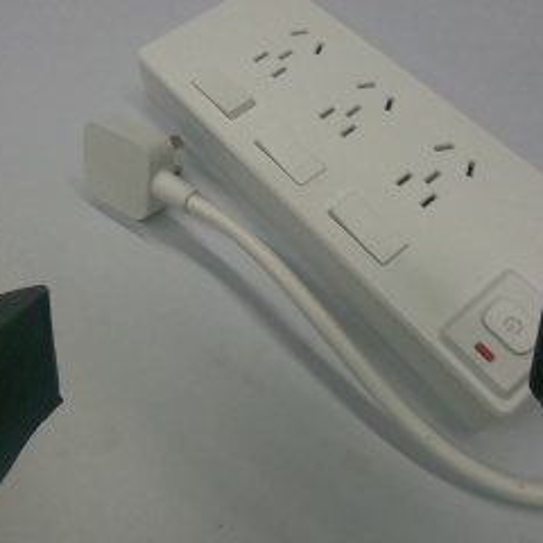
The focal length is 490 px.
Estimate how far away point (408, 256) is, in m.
0.176
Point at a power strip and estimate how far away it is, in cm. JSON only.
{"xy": [437, 231], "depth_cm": 17.9}
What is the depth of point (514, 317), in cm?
16.2
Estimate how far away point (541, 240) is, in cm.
17.6
